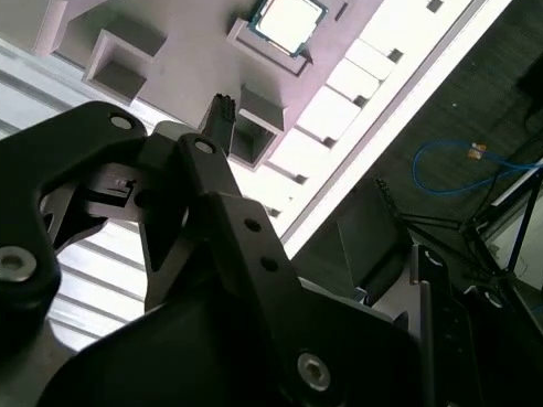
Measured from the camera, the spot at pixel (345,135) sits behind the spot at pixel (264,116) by 5.1cm.
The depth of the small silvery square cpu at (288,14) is 26.8cm.
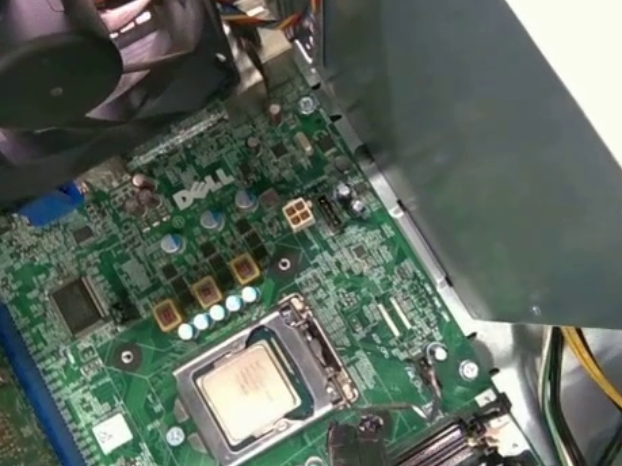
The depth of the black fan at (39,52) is 12.4cm.
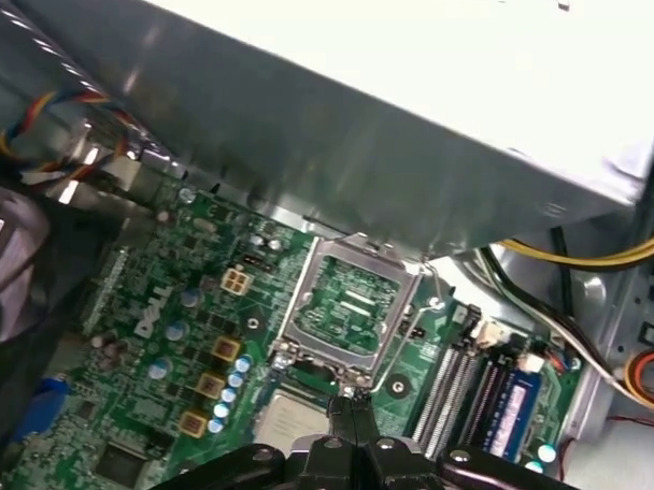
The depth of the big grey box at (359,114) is 7.9cm.
